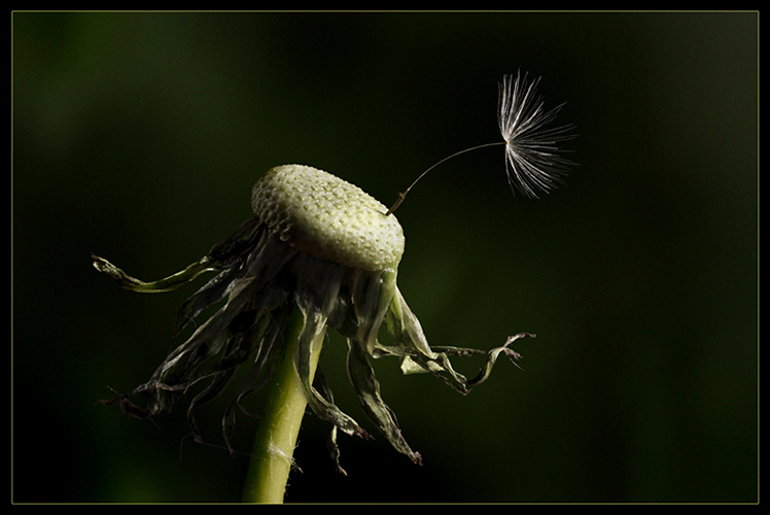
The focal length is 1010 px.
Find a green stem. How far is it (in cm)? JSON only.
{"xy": [280, 422], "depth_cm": 6.7}
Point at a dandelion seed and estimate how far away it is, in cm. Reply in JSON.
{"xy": [523, 139], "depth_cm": 7.3}
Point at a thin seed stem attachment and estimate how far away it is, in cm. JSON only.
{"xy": [426, 171], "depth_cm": 6.5}
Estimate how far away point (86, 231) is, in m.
0.079
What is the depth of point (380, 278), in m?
0.065
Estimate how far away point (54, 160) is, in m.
0.079
